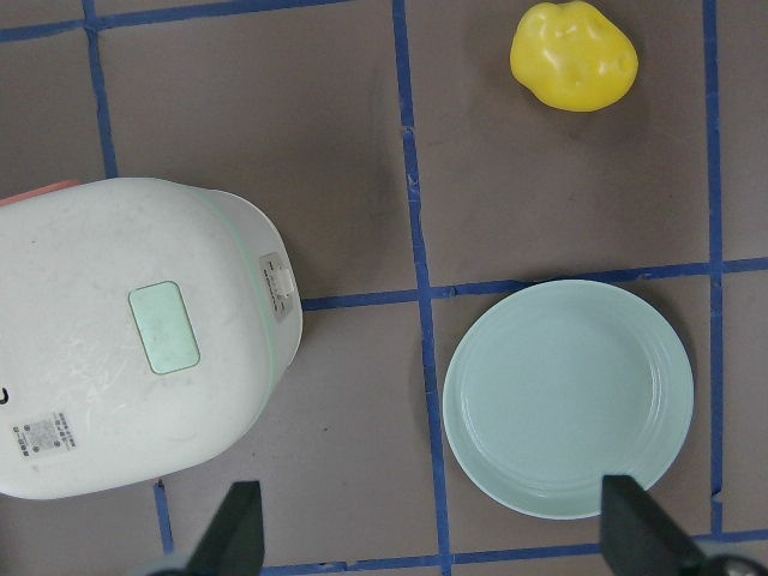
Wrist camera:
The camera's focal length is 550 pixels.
[request] If you guide a person facing the camera toward the pale green rectangular button near column 159, row 306 by clock directions, with 12 straight ahead, is it closer to 9 o'clock or 3 o'clock?
[reply] 3 o'clock
[request] Relative to the gripper in the camera image, which side does the pale green rectangular button near column 159, row 306 leave unoccupied, left or right?
[reply] Right
